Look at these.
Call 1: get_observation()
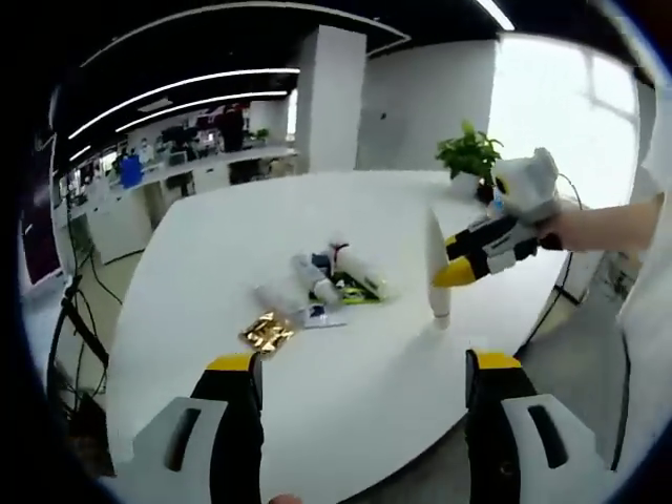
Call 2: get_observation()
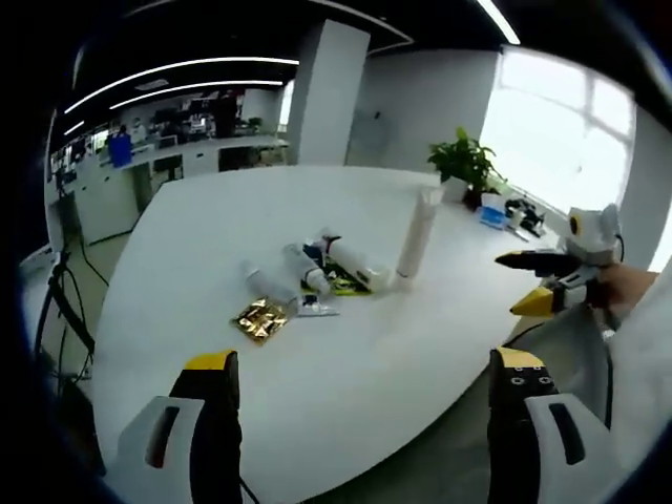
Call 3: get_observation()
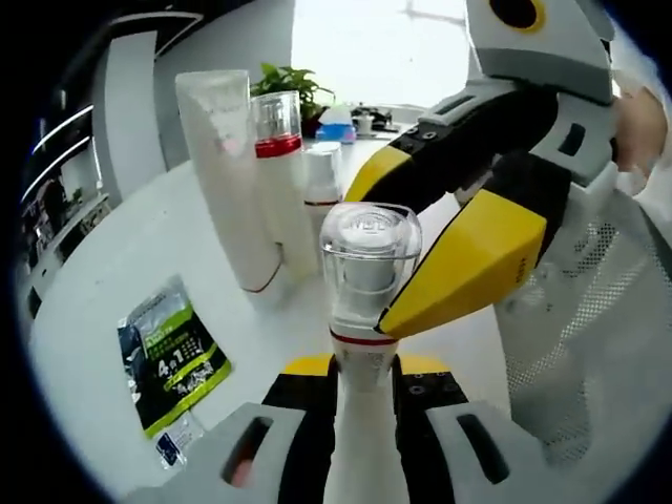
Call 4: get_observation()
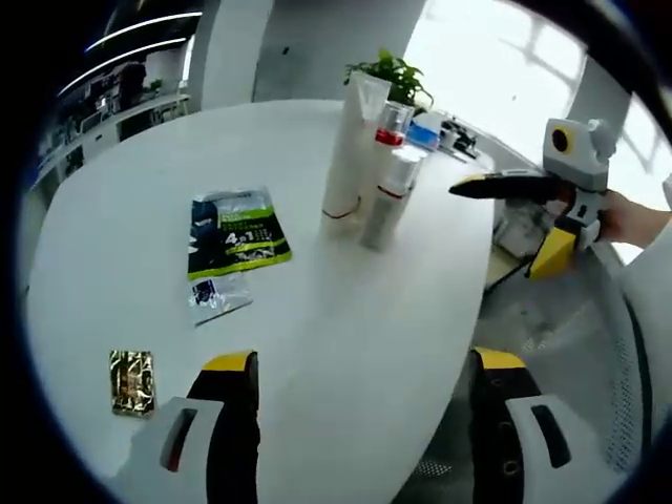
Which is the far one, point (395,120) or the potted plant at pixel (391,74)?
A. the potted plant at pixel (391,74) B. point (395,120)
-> A
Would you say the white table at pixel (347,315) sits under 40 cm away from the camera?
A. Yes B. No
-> A
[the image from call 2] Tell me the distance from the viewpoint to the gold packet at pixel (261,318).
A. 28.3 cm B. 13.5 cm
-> A
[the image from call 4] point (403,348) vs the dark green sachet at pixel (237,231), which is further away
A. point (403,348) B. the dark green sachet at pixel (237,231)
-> B
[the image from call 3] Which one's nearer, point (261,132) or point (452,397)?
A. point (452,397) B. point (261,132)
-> A
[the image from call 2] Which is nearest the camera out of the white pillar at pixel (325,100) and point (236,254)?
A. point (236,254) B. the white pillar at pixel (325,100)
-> A
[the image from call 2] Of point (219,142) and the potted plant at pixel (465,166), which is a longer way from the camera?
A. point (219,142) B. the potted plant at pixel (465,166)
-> A
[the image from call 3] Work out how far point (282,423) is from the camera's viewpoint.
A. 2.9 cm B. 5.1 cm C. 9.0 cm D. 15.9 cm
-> B
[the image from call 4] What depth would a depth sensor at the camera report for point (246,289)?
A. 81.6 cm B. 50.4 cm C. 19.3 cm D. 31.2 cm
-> C
